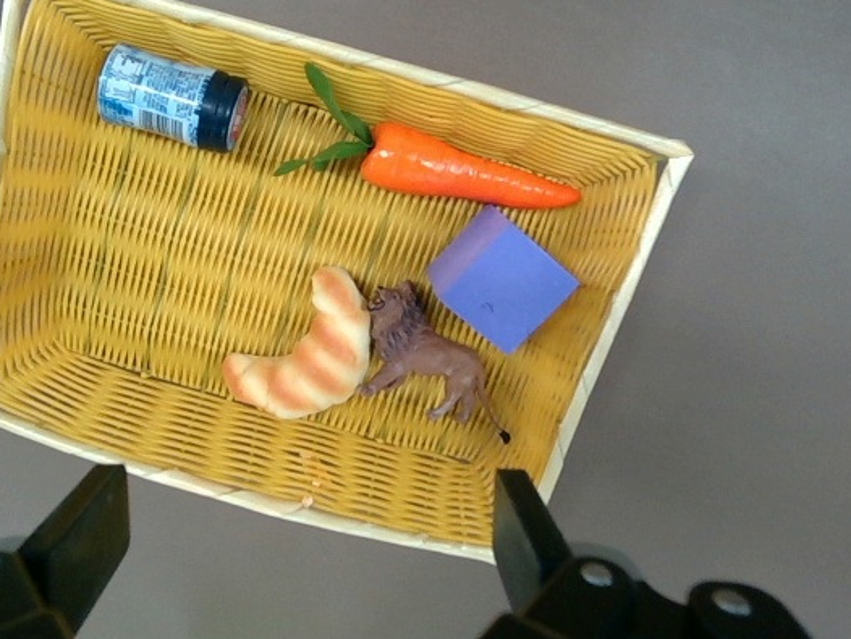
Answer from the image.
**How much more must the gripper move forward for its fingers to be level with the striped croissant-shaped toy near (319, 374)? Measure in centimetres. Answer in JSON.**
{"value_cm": 24.4}

